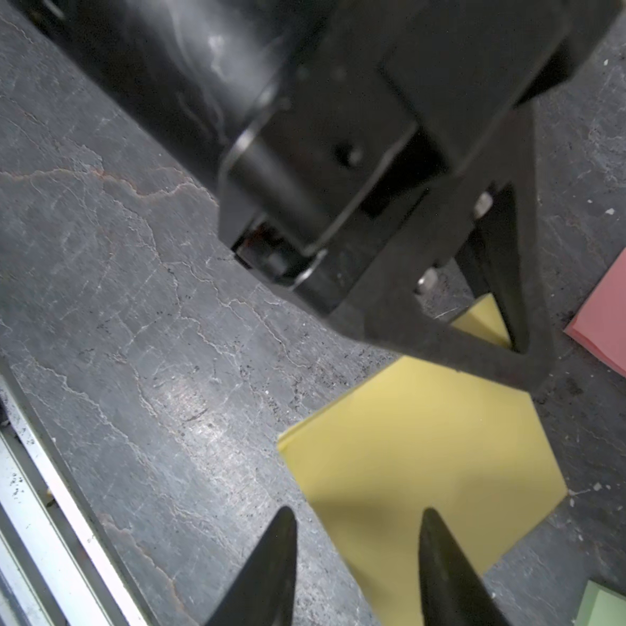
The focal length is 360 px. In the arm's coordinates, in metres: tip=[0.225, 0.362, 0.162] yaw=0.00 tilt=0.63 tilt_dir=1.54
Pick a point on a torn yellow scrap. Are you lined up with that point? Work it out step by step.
Torn yellow scrap: pixel (428, 437)
Where the gripper would land if lowered straight down: (363, 517)
Error right in the image ≈ 0.019 m
Error up in the image ≈ 0.019 m
Image right, in the arm's axes = (cos(yaw), sin(yaw)) = (cos(0.00), sin(0.00)) = (1.000, 0.000)
Image up, in the arm's axes = (-sin(yaw), cos(yaw)) = (0.000, 1.000)
Move = error right × image right + error up × image up = 0.019 × (1.000, 0.000) + 0.019 × (0.000, 1.000) = (0.019, 0.019) m
New position = tip + move = (0.225, 0.362) + (0.019, 0.019) = (0.244, 0.381) m
Length of the move = √(0.019² + 0.019²) = 0.027 m
Lined up (within 0.02 m)? 0.027 ≥ 0.02, so no
